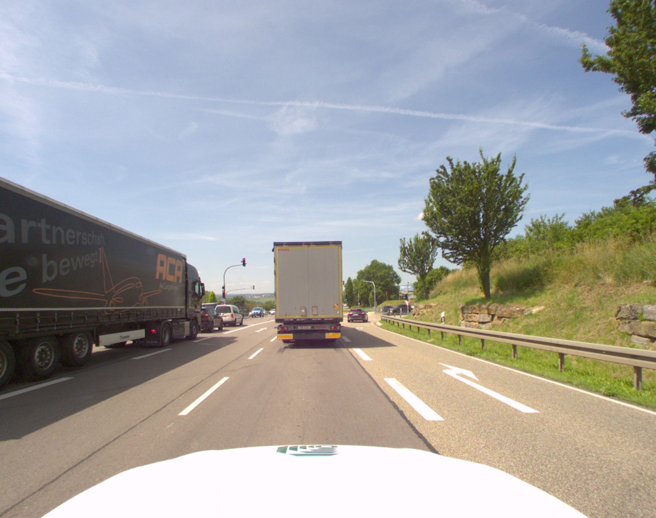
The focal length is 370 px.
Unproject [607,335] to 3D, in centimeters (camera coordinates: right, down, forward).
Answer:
(775, 215, 1083)

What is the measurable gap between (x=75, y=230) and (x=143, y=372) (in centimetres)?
376

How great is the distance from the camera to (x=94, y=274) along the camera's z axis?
30.8 ft

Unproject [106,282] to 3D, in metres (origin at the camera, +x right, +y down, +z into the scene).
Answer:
(-6.28, 0.66, 10.17)

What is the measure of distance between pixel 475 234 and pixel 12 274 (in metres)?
17.2

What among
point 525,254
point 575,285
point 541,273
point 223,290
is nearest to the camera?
point 575,285

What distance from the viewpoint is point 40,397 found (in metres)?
6.01

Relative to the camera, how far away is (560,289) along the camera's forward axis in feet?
53.6

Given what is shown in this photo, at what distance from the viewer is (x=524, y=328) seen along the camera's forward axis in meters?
14.7

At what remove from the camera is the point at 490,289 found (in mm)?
19391

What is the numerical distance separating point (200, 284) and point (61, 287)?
36.1ft

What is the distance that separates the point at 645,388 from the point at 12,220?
12075mm

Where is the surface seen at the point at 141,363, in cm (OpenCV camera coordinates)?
(-525, 289, 993)

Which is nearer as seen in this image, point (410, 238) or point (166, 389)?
point (166, 389)

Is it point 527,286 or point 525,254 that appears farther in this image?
point 525,254

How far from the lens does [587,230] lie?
63.4ft

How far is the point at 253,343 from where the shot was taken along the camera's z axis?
15986mm

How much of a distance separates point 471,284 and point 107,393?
23.2 m

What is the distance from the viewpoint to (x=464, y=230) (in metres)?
18.0

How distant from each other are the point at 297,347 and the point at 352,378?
6.41 m

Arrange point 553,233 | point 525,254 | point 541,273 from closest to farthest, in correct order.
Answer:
point 541,273, point 553,233, point 525,254

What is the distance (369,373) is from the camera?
8.53 metres

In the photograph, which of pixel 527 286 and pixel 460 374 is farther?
pixel 527 286
